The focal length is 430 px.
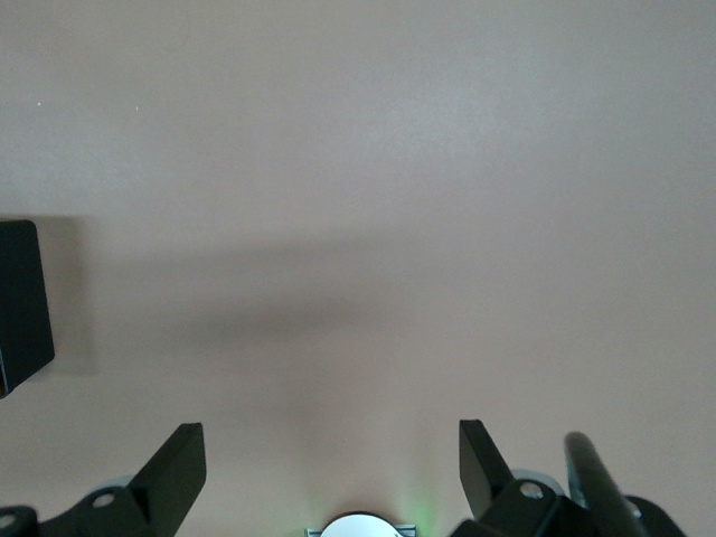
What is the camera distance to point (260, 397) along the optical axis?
2.257ft

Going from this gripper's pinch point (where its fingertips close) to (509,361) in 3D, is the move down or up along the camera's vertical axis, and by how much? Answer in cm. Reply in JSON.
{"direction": "down", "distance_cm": 8.0}

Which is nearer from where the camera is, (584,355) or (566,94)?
(566,94)

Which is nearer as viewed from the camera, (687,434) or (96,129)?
(96,129)

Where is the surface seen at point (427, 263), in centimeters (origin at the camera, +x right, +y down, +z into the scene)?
(9.7, -1.0, 62.7)

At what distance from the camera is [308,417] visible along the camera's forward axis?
0.69 m

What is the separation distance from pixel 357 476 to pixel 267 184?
1.609ft

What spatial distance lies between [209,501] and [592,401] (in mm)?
652

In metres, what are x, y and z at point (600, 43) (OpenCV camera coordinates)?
(0.308, -0.293, 0.552)

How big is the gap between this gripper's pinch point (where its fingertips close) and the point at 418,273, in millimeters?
480

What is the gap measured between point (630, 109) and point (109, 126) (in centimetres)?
71.1

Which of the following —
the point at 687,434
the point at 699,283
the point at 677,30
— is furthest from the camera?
the point at 687,434

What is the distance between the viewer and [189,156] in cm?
60.6

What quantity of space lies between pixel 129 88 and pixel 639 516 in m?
0.69

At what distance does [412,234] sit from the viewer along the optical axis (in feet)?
2.03

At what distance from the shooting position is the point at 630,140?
578 millimetres

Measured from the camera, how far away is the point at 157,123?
597 millimetres

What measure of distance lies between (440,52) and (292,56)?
0.19 meters

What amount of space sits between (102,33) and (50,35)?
0.07m

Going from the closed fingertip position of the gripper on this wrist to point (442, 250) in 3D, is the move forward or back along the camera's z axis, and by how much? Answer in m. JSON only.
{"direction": "forward", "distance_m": 0.458}

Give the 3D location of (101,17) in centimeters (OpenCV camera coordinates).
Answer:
(-34.5, -33.6, 56.9)

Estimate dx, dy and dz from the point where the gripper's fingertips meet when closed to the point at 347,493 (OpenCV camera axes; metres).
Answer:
(-0.012, 0.316, 0.559)

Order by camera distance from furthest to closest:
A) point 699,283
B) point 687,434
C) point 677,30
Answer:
point 687,434
point 699,283
point 677,30

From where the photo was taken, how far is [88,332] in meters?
0.68

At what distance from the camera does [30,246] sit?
2.039ft

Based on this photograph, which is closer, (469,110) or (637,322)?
(469,110)

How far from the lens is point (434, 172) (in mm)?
598
